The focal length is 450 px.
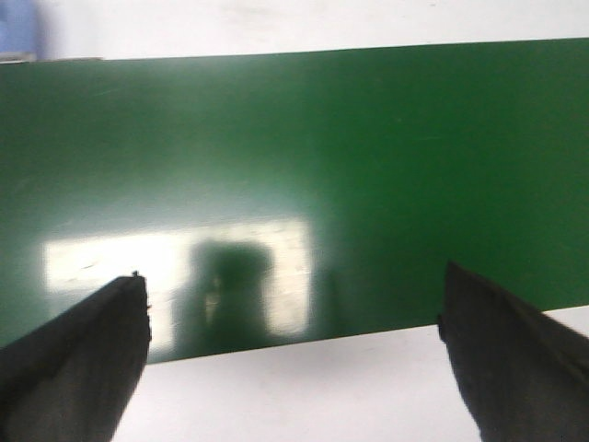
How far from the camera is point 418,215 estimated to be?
0.791 feet

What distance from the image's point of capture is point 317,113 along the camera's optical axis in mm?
241

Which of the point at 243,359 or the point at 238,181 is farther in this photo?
the point at 243,359

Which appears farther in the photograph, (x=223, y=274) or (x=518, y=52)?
(x=518, y=52)

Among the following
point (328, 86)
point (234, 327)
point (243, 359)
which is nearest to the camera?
point (234, 327)

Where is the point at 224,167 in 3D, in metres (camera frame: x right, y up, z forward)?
(-0.037, 0.017, 0.233)

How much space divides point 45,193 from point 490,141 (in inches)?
9.12

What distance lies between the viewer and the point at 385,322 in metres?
0.233

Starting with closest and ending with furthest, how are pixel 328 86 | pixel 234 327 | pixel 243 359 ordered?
pixel 234 327 → pixel 328 86 → pixel 243 359

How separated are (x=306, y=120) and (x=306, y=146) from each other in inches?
0.57

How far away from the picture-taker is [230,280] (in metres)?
0.225

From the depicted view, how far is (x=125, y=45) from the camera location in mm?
295

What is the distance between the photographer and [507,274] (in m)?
0.242

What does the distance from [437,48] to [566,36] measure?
14.4cm

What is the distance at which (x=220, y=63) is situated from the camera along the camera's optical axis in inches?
9.41

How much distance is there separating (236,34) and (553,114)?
20.0cm

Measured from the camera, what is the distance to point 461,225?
24.3 centimetres

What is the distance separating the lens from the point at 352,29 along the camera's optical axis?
0.313 m

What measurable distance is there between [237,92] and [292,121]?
0.032 metres

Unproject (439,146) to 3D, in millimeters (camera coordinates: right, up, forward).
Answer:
(79, 29, 247)

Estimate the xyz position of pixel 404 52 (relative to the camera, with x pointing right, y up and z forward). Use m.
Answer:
(0.060, 0.082, 0.251)

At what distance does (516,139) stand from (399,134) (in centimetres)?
6.5

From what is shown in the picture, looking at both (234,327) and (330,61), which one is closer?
(234,327)
